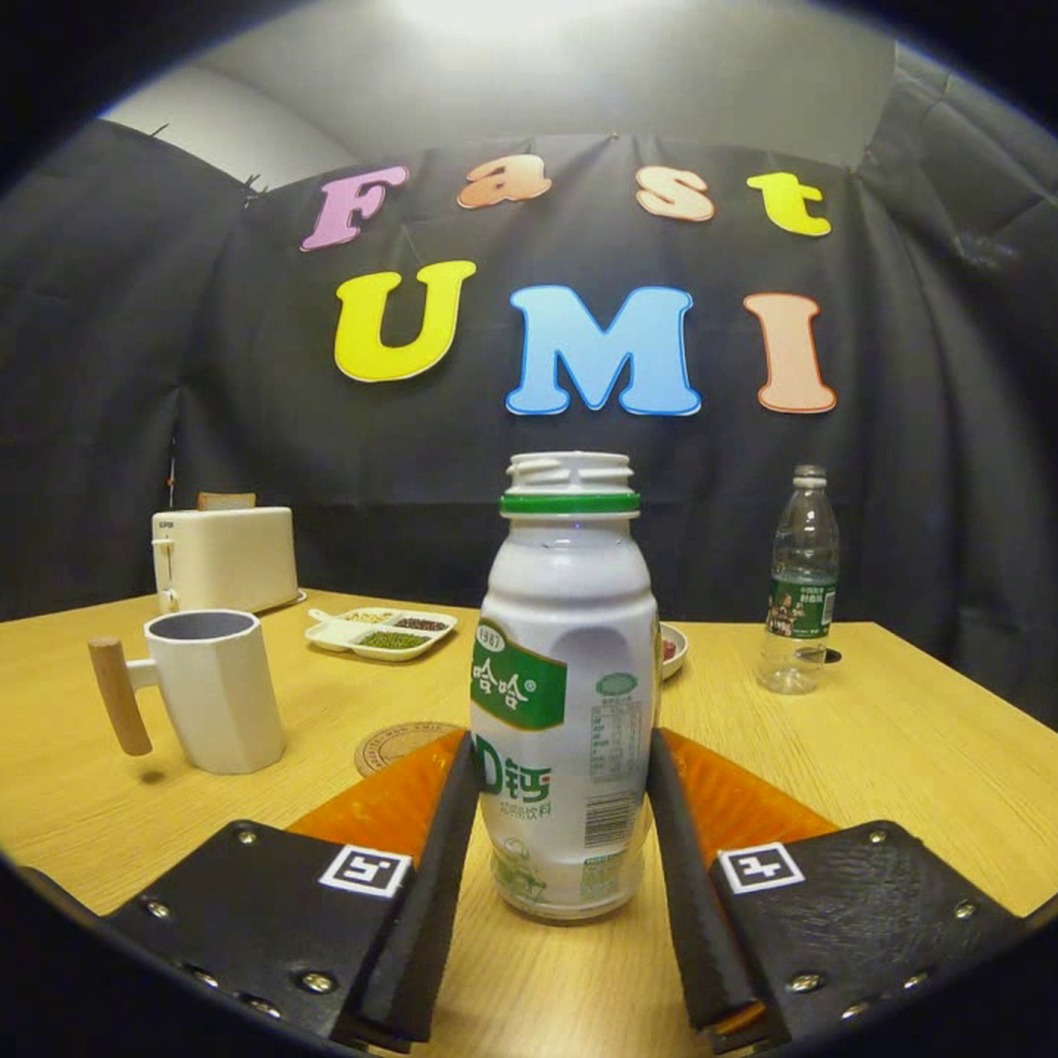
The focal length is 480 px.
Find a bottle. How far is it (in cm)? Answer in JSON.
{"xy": [566, 641], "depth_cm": 10.8}
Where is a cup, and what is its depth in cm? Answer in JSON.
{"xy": [207, 666], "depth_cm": 19.9}
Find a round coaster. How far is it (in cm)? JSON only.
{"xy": [397, 739], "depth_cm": 29.3}
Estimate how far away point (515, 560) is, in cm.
11.5
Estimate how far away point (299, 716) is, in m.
0.32
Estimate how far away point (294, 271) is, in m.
0.91
